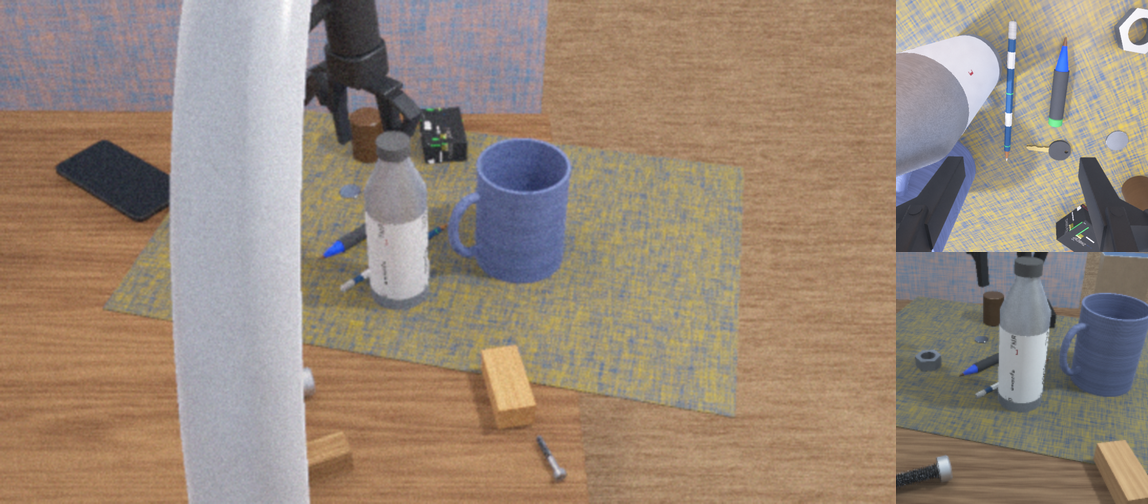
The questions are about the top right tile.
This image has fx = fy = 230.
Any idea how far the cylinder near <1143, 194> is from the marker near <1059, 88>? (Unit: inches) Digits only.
5.6
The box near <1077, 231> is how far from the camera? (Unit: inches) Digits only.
10.9
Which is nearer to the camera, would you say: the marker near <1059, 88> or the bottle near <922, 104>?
bottle
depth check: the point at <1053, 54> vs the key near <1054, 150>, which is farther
key near <1054, 150>
